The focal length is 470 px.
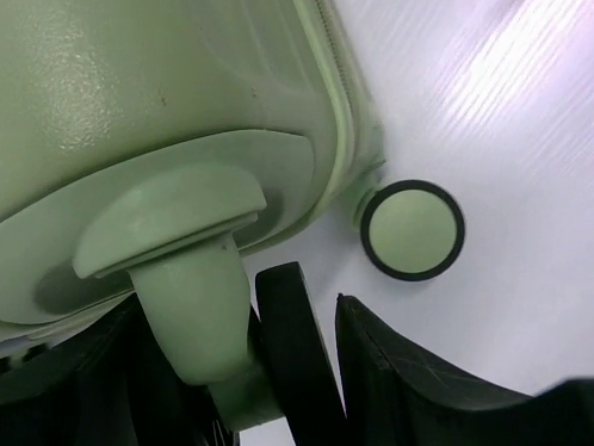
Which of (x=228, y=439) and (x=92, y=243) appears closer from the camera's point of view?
(x=92, y=243)

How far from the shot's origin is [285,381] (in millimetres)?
104

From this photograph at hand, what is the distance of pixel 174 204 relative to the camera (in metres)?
0.09

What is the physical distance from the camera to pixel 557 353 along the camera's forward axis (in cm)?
28.0

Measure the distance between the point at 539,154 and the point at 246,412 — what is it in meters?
0.23

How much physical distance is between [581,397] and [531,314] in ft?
0.90

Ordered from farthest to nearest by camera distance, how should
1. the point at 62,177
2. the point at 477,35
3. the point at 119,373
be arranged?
1. the point at 477,35
2. the point at 119,373
3. the point at 62,177

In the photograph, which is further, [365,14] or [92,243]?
[365,14]

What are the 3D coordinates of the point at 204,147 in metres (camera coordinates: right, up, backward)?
(-0.017, 0.014, -0.088)

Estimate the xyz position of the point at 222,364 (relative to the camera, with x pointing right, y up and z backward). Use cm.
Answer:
(-1.6, -3.1, -10.1)

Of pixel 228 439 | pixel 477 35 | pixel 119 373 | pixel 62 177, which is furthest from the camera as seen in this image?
pixel 477 35

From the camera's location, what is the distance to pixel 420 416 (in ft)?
0.22

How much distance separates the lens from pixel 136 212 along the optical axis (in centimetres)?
8.5

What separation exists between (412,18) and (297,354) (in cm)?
24.2

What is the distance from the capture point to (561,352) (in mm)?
280

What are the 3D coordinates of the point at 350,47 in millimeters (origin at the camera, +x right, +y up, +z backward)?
(32, 108, -295)

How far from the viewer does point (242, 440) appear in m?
0.36

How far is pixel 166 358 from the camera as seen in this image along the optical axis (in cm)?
10.7

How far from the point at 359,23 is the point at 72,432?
28.1 centimetres

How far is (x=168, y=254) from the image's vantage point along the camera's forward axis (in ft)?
0.30

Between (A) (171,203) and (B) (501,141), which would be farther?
(B) (501,141)

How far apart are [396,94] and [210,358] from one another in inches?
9.22

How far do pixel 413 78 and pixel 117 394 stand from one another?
0.824ft
